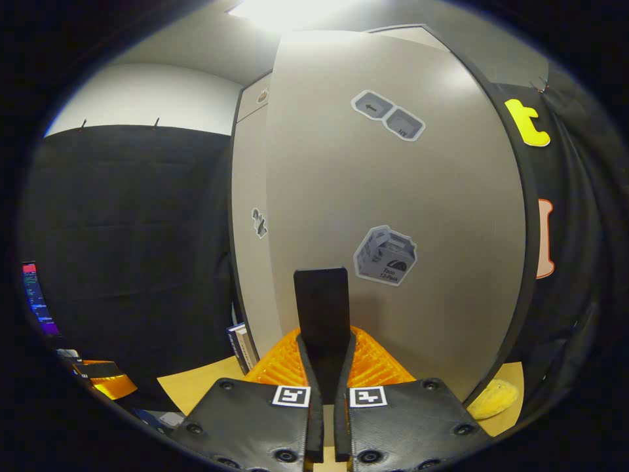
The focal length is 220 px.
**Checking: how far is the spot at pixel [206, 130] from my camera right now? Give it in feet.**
4.0ft.

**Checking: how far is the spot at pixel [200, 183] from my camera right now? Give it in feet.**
3.9ft.

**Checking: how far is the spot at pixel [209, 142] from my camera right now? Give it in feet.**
4.0ft.

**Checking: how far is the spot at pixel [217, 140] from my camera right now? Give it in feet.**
4.1ft.

